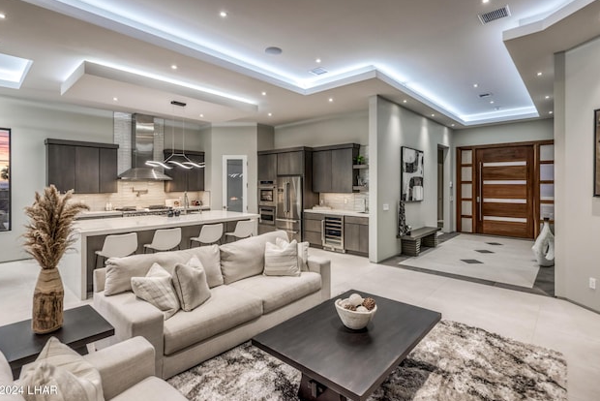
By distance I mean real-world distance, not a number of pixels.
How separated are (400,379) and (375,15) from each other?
3.60m

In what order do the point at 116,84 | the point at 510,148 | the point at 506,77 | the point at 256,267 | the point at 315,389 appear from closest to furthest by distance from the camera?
1. the point at 315,389
2. the point at 256,267
3. the point at 116,84
4. the point at 506,77
5. the point at 510,148

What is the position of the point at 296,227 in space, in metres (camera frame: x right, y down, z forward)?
(-0.08, 0.64, 7.62)

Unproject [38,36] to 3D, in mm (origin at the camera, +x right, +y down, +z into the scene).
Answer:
(-2961, -1855, 3606)

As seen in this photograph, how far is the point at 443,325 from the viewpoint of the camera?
10.8 ft

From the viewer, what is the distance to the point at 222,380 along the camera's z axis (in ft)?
7.71

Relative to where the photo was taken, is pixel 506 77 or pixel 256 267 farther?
pixel 506 77

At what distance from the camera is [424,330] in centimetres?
234

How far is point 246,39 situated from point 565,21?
3.55 m

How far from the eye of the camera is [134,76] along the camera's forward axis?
4759 millimetres

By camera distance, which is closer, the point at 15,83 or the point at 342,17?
the point at 342,17

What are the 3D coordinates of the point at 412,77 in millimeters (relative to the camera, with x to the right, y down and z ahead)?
(1980, -2166, 5636)

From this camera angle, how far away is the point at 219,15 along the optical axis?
11.7ft

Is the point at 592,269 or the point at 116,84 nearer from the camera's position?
the point at 592,269

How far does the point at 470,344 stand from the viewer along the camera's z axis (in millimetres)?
2908

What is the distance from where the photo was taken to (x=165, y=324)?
7.78ft

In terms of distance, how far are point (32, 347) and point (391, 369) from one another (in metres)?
2.03

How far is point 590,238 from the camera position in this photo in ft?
12.3

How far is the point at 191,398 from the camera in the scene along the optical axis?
7.03 ft

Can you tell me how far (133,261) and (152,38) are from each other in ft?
8.66

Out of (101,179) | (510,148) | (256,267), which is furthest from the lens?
(510,148)

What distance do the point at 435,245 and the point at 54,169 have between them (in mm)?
8251

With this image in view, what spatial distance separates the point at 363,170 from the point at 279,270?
4.19 metres
